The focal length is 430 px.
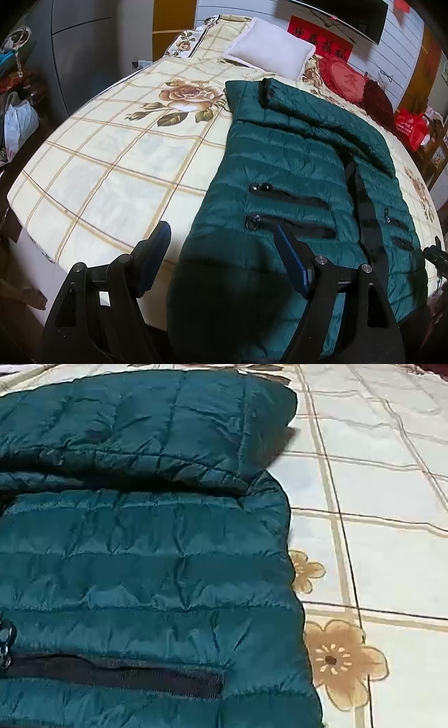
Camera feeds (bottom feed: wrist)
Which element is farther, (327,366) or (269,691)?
(327,366)

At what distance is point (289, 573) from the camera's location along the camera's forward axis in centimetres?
23.8

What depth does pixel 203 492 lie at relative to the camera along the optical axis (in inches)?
11.69

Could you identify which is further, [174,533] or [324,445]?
[324,445]

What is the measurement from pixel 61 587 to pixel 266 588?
11.1 cm

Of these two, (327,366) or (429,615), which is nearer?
(429,615)

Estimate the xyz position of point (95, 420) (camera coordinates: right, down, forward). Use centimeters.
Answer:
(-9.5, -10.4, 31.9)

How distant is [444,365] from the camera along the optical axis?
884 mm

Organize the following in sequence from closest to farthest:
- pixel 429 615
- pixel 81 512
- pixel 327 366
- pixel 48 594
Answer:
pixel 48 594, pixel 429 615, pixel 81 512, pixel 327 366

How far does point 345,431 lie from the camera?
1.461 feet

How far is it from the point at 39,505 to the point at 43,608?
110mm

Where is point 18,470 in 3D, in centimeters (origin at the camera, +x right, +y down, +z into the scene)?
(-15.0, -6.5, 29.7)

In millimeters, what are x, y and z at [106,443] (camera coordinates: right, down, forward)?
(-78, -75, 288)

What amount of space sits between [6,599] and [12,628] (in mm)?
30

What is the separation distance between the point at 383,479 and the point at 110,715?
311mm

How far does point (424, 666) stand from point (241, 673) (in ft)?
0.365

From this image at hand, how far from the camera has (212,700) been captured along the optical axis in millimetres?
174

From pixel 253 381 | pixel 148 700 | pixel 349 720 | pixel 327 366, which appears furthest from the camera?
pixel 327 366

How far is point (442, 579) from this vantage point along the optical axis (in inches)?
10.71

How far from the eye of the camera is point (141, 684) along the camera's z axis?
178mm

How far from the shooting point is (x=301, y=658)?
0.614ft

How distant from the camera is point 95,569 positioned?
23.8 cm

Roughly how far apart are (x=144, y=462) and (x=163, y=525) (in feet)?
0.157
